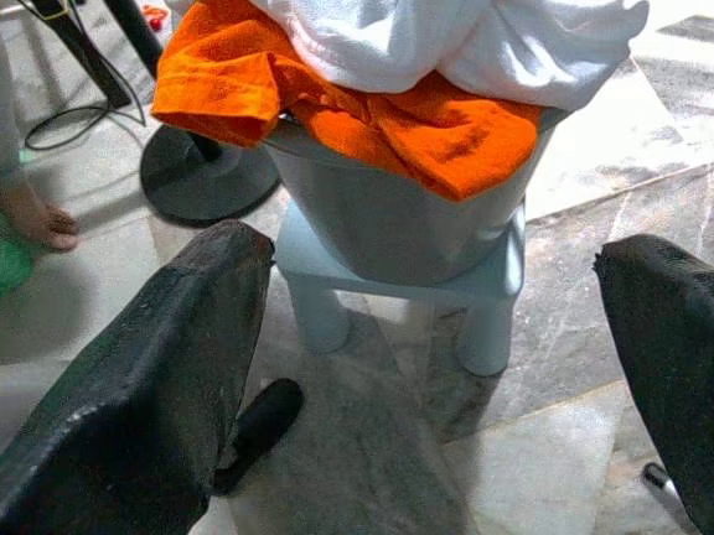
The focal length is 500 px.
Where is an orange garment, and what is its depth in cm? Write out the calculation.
Pixel: (229, 69)
Endpoints: (167, 45), (519, 165)
Size in the image = √((519 − 167)² + (165 − 45)²) = 372 px
True size ≈ 22.1 cm
Depth = focal length × true size ÷ size in the image = 500 × 22.1 ÷ 372 = 29.7 cm
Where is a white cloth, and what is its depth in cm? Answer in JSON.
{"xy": [527, 21], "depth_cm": 27.9}
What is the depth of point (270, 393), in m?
0.828
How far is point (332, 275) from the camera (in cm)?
64.1
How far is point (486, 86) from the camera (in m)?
0.297
